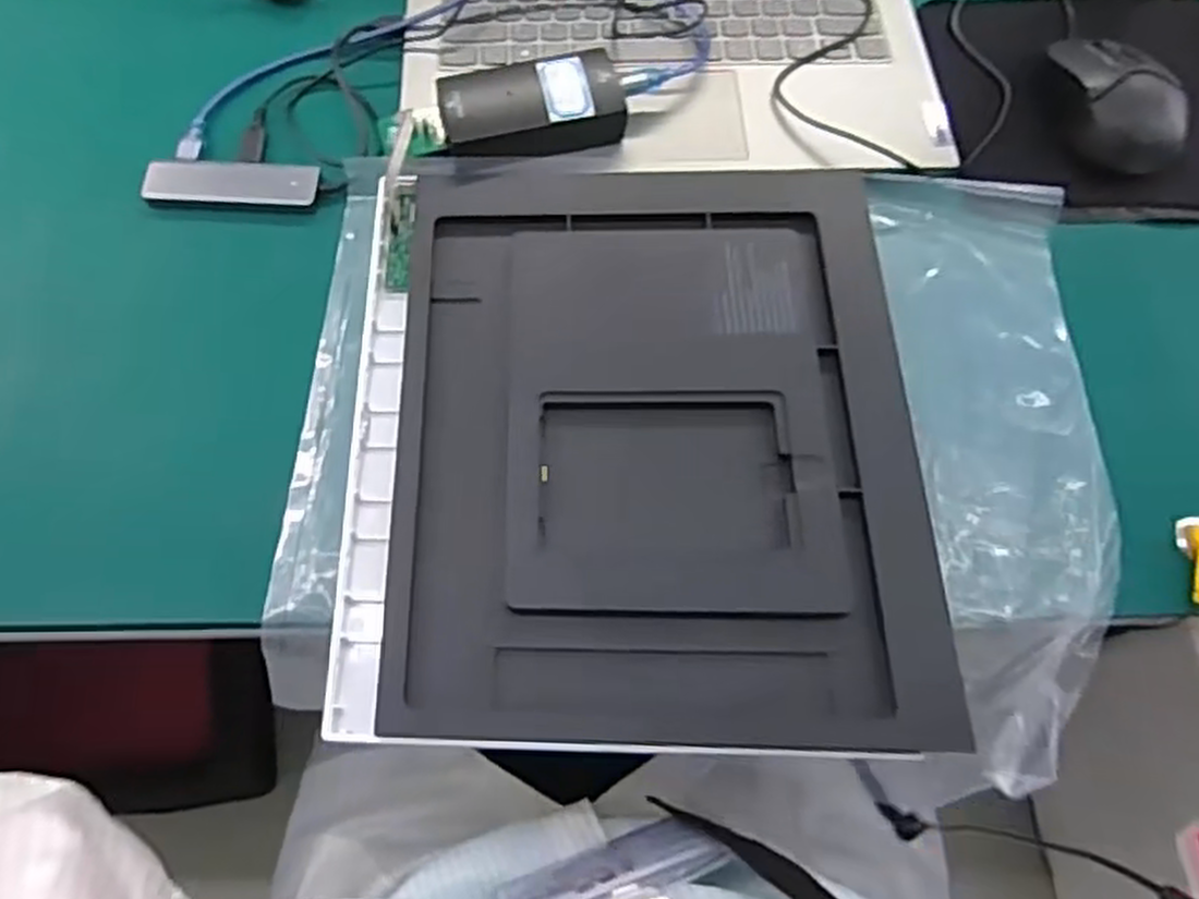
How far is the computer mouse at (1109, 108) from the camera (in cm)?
50.0
